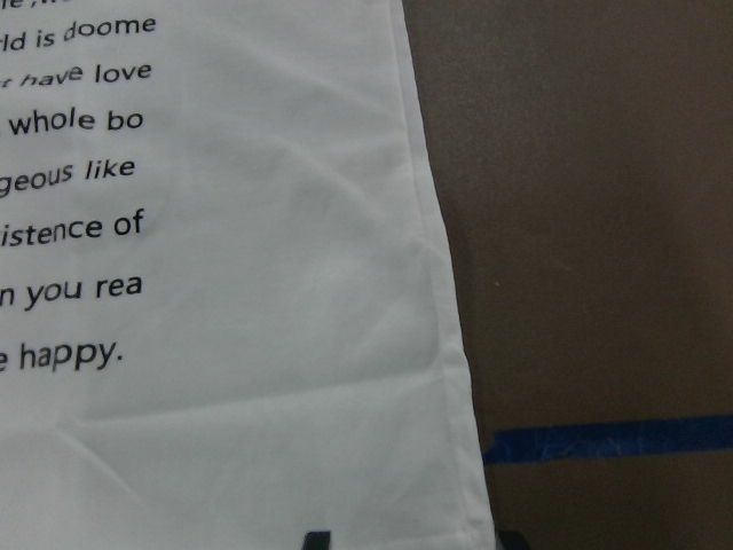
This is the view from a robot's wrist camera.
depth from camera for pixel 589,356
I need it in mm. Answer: 169 mm.
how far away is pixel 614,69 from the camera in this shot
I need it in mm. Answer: 201 mm.
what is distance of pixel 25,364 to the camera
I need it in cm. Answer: 17.5 cm.
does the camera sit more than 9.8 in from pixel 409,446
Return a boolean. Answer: False
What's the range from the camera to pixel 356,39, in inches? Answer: 8.2 in.
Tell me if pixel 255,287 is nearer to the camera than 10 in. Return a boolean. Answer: True
